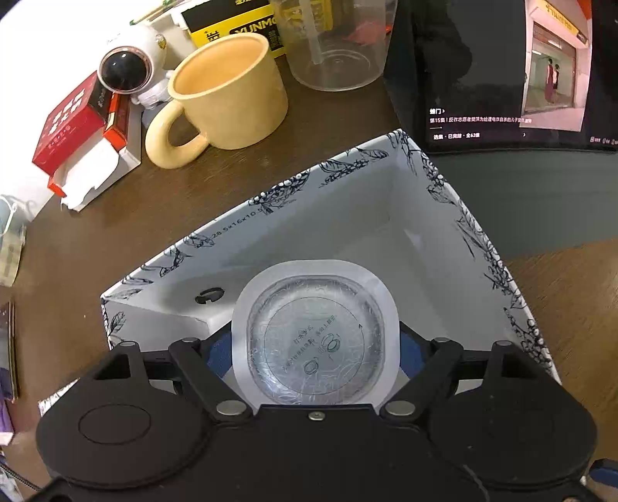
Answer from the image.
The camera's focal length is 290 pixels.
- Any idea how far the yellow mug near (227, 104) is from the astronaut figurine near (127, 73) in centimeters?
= 15.0
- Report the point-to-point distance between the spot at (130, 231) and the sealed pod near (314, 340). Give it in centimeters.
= 21.4
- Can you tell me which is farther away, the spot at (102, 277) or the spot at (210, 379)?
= spot at (102, 277)
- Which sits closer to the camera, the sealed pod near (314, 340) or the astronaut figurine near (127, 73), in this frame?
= sealed pod
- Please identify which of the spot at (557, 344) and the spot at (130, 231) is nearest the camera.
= spot at (557, 344)
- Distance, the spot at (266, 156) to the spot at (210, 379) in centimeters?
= 19.8
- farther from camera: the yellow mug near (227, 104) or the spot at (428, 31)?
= yellow mug near (227, 104)
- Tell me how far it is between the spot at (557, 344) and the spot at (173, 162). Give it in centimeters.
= 33.2
